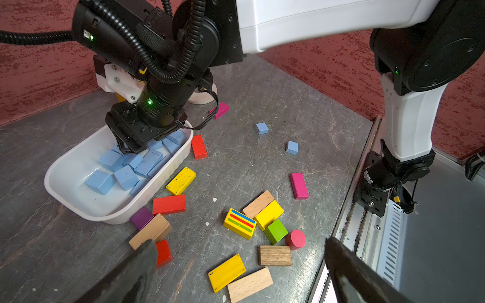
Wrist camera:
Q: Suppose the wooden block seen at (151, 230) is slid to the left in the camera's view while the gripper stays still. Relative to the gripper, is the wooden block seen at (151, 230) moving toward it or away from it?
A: away from it
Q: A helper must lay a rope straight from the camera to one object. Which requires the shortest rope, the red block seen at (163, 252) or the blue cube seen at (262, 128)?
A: the red block
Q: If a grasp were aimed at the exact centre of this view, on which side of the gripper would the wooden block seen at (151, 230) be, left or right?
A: left
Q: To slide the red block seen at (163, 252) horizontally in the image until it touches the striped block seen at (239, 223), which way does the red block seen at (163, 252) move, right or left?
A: right
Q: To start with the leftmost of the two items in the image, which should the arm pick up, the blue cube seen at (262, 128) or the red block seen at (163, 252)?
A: the red block
